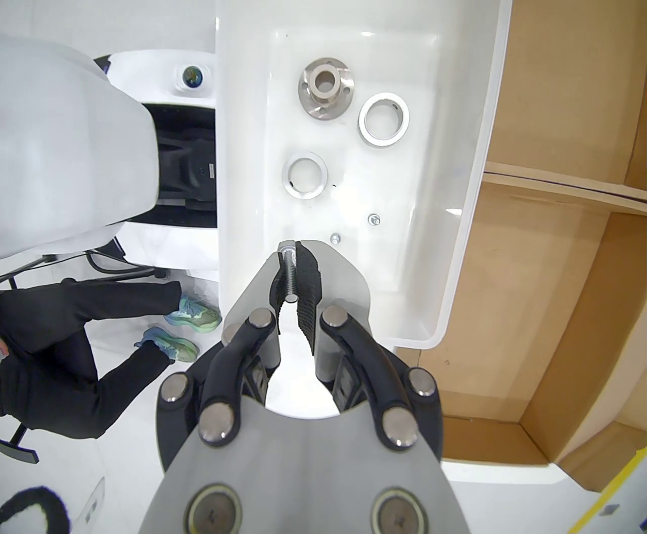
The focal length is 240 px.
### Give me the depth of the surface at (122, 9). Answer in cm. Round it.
78 centimeters

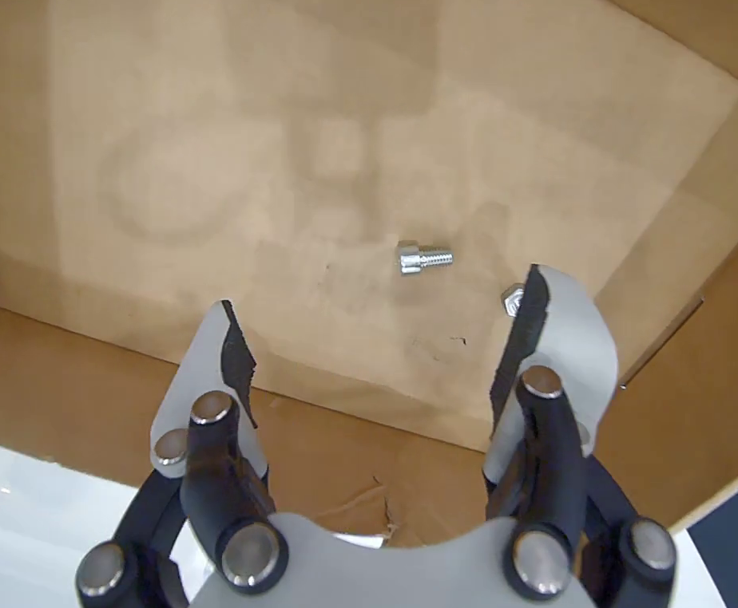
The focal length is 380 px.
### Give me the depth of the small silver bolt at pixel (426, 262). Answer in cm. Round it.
15 centimeters

